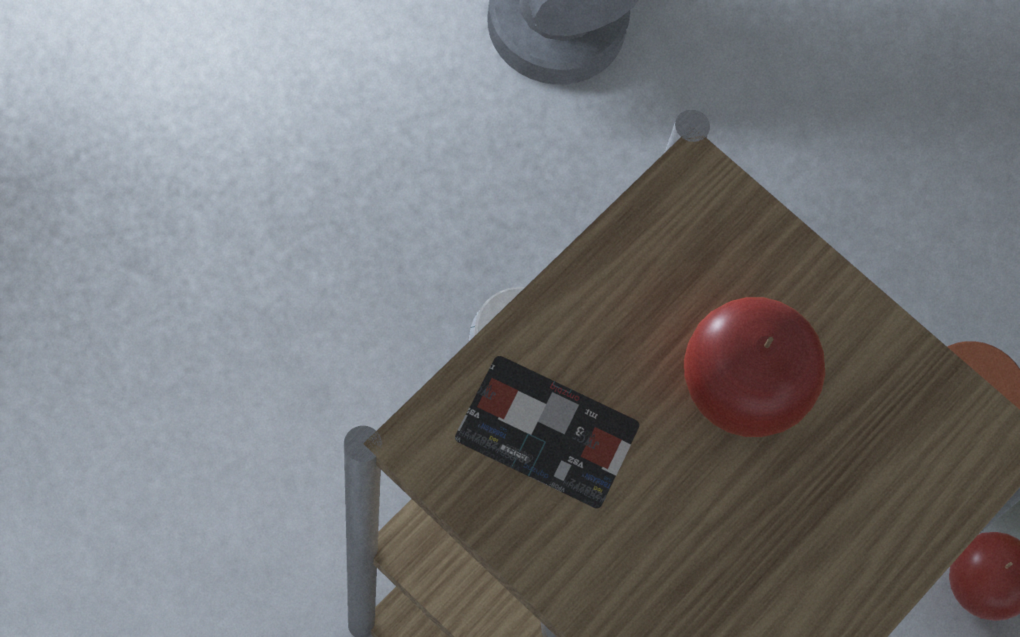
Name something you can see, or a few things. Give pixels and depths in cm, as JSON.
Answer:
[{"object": "card", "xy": [547, 431], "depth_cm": 105.4}]

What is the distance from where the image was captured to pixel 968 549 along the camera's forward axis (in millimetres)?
1498

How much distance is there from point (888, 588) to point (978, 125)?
0.737 metres

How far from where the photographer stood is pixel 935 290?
162.4 cm

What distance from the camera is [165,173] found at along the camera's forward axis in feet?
5.283

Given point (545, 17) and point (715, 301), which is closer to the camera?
point (715, 301)

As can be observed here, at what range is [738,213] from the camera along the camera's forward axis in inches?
43.57

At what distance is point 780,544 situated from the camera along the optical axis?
3.420 ft

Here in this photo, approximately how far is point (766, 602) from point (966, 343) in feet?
1.713

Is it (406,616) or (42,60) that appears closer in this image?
(406,616)

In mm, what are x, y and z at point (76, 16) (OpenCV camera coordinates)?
(-362, -253, 1654)

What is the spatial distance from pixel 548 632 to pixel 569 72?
572 mm

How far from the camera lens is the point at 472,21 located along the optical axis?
1.679 metres

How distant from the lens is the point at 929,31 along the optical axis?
170.7 centimetres

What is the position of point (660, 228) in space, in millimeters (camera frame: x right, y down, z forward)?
(83, -50, 1100)

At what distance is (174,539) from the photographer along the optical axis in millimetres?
1507

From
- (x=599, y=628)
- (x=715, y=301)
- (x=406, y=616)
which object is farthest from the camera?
(x=406, y=616)

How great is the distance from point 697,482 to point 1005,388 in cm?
51.0
